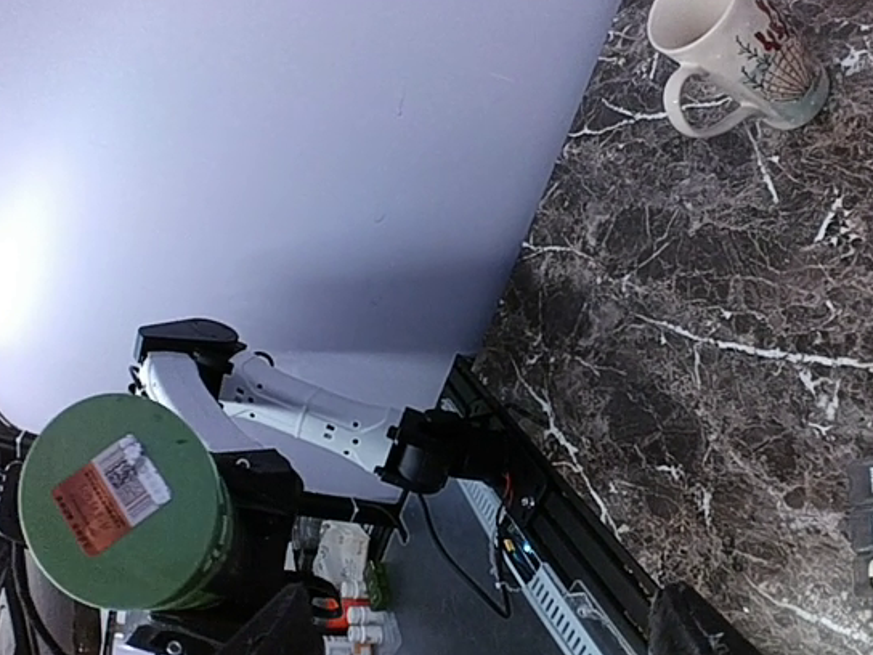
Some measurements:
Question: How much do I need to move up or down, in my own frame, to center the gripper on the cream mug at pixel (700, 7)?
[a] 16.6 centimetres up [b] 16.6 centimetres down
Answer: [a]

Question: What left-right shift would put the TCP in line with the cream mug at pixel (700, 7)?
[a] 16.6 centimetres to the right [b] 16.6 centimetres to the left
Answer: [a]

Question: How far back from the lens is the cream mug at pixel (700, 7)?
[a] 349.9 centimetres [b] 162.4 centimetres [c] 75.4 centimetres [d] 35.0 centimetres
Answer: [d]

